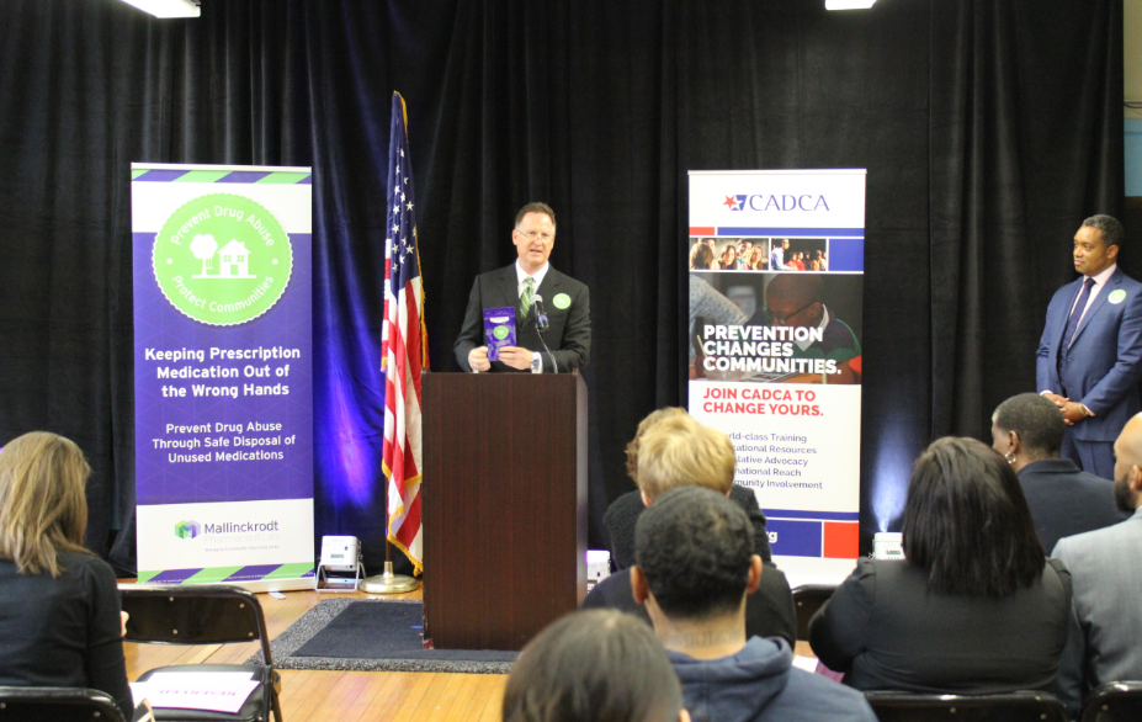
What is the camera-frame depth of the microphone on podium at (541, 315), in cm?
360.5
